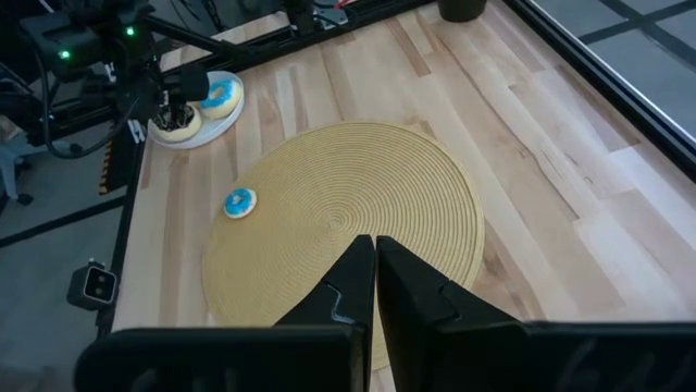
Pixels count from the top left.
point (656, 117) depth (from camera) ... 16.7 inches.
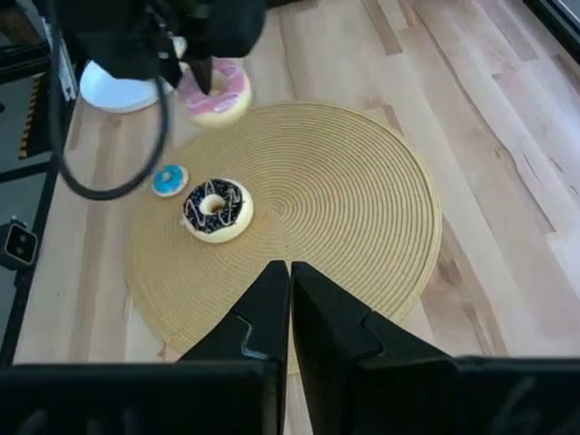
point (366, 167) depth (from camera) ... 18.8 inches.
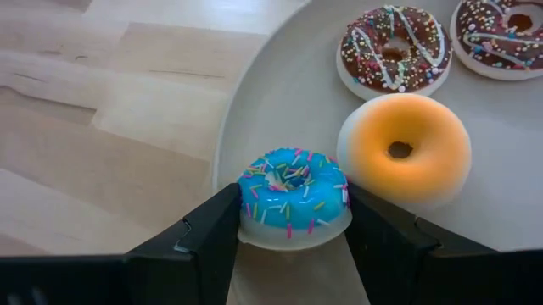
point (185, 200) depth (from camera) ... 5.7 inches.
